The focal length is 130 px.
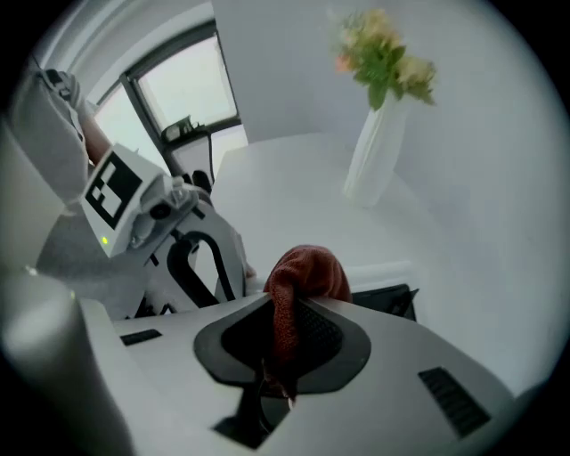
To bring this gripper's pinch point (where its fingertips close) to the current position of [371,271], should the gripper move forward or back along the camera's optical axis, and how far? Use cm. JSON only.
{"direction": "forward", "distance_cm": 3.3}

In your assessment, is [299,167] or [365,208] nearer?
[365,208]

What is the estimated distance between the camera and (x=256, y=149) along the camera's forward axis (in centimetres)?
48.9

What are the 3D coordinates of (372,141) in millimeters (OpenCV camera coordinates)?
(156, -153, 192)

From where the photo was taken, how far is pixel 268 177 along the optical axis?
378 mm

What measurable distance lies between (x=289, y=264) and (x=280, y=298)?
27mm

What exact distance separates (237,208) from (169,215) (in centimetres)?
22.7

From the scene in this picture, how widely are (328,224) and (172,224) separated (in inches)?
10.31

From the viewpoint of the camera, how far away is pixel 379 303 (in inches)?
4.57

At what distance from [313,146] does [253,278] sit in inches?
20.24

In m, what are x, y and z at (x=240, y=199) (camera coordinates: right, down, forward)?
(-0.117, -0.073, 0.339)

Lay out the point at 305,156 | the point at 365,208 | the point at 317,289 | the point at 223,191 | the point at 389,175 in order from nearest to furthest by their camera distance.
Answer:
the point at 317,289
the point at 389,175
the point at 365,208
the point at 223,191
the point at 305,156

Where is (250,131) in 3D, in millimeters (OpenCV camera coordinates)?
(-266, -729, 884)

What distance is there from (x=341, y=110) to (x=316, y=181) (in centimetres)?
84.8

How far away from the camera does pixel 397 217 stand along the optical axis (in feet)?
0.89

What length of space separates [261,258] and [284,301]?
16.1 cm

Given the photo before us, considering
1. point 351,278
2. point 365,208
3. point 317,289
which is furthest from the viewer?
point 365,208

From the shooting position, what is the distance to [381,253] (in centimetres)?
23.1

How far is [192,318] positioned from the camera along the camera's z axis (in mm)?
53

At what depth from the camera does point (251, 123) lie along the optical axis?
83.5cm

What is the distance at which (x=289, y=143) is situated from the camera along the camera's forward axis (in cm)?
49.3

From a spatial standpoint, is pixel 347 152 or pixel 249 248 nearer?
pixel 249 248

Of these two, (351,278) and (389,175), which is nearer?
(351,278)

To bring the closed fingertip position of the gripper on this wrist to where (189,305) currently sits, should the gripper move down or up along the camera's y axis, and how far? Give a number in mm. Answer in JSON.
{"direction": "down", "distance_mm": 23}

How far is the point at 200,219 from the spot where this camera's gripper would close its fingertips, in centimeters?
9.3

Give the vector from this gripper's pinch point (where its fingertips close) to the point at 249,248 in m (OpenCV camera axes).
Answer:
(-0.064, -0.009, 0.152)

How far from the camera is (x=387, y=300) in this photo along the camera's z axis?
11.5cm
